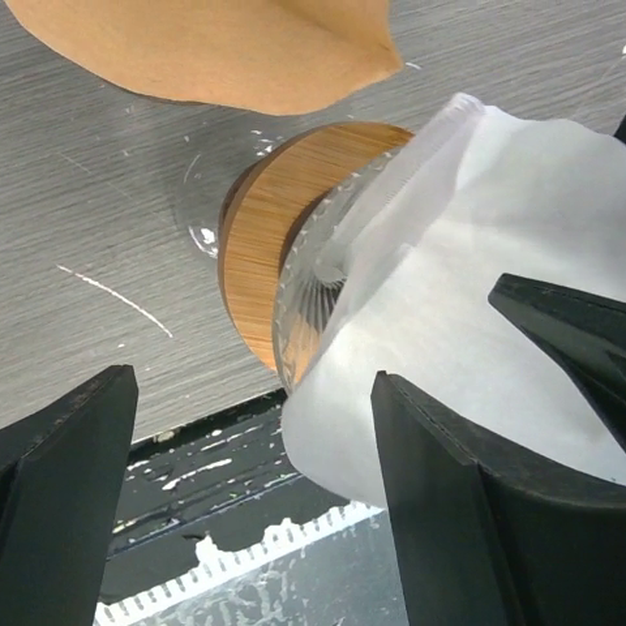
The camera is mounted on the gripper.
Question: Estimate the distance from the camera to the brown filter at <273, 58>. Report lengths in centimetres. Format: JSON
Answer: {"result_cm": 10.9}

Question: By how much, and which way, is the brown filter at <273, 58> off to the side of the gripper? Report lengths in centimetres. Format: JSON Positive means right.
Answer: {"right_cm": 0.5}

